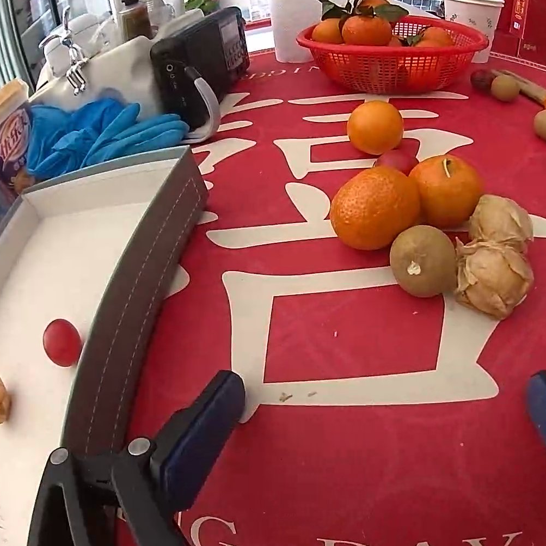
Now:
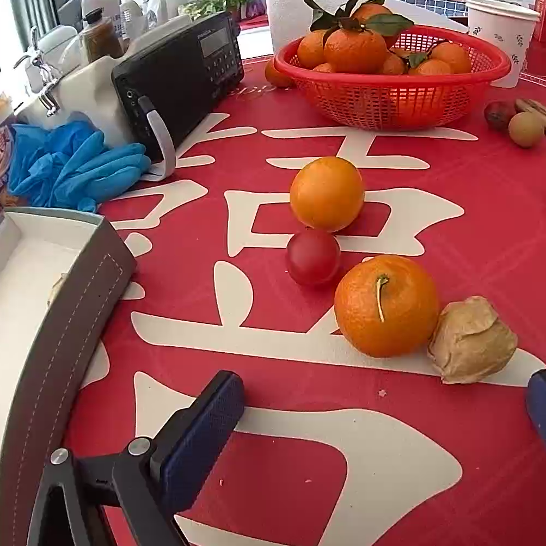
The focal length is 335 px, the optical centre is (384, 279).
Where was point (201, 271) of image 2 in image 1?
[274, 191]
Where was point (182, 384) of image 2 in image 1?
[279, 268]
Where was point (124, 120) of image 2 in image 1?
[156, 94]
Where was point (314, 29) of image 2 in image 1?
[325, 18]
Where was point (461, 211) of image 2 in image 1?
[471, 141]
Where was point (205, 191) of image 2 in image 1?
[253, 143]
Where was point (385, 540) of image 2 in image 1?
[488, 348]
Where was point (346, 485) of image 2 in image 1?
[446, 309]
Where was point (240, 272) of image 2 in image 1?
[311, 187]
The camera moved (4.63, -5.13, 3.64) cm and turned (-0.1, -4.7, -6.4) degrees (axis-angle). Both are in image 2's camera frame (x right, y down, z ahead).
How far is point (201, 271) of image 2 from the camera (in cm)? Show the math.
In image 1: (274, 191)
Lens distortion: too large to triangulate
Depth ≈ 14.4 cm
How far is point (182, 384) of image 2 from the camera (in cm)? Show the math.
In image 1: (279, 268)
Lens distortion: too large to triangulate
Depth ≈ 11.1 cm
